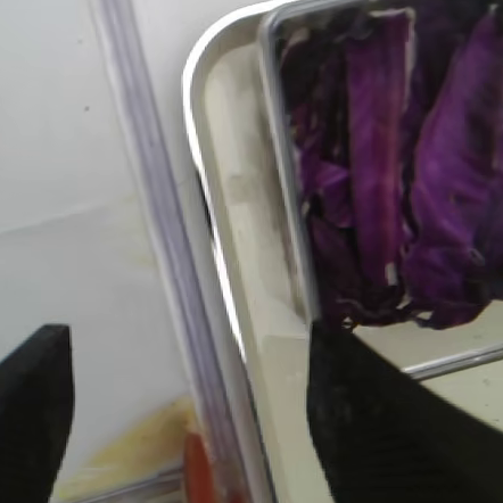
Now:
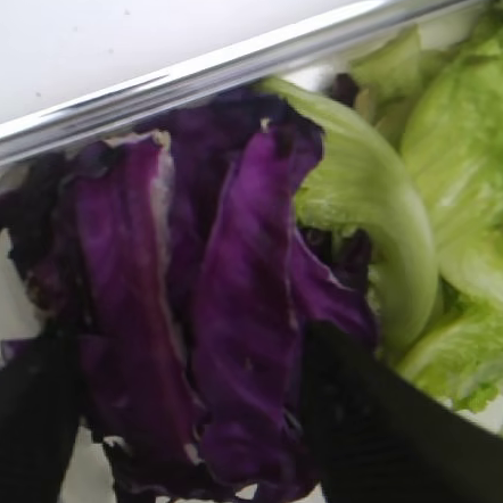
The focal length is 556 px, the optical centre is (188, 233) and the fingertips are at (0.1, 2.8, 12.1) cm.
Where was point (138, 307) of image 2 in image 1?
[378, 142]
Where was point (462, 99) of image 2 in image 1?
out of view
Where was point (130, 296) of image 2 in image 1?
[374, 132]
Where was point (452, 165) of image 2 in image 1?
out of view
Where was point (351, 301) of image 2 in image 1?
out of view
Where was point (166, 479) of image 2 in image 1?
[362, 297]
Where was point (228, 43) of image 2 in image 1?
out of view
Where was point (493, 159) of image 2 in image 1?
out of view
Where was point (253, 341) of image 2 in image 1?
[459, 179]
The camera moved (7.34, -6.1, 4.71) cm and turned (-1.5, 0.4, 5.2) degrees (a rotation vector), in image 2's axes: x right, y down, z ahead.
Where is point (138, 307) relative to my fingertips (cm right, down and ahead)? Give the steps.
Same point in image 1: (378, 142)
Lens distortion: small
Without the rotation = (378, 142) rotated by (1.5, -0.4, -5.2) degrees = (365, 110)
Parallax in x = 365 - 138 = 227 px
Pixels from centre = 365 - 188 = 177 px
Depth = (focal length · move right - pixels from centre · move ahead) / parallax = (556 · 7.34 - 177 · 4.71) / 227 = (4081.04 - 833.67) / 227 = 3247.37 / 227 = 14.3 cm
Right of the camera = (x - centre x) · depth / focal length = (138 - 188) · 14.3 / 556 = -1.3 cm
Down from the camera = (y - centre y) · depth / focal length = (307 - 233) · 14.3 / 556 = 1.9 cm
Offset = (right, down, depth) - fingertips = (-1.3, 1.9, 14.3) - (0.1, 2.8, 12.1) = (-1.4, -0.9, 2.2) cm
Between the fingers? no
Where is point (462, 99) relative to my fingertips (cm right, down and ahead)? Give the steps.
Same point in image 1: out of view, so can't triangulate
Depth ≈ 13.2 cm
Right of the camera = (x - centre x) · depth / focal length = (462 - 188) · 13.2 / 556 = 6.5 cm
Down from the camera = (y - centre y) · depth / focal length = (99 - 233) · 13.2 / 556 = -3.2 cm
Offset = (right, down, depth) - fingertips = (6.5, -3.2, 13.2) - (0.1, 2.8, 12.1) = (6.4, -6.0, 1.1) cm
Between the fingers? no
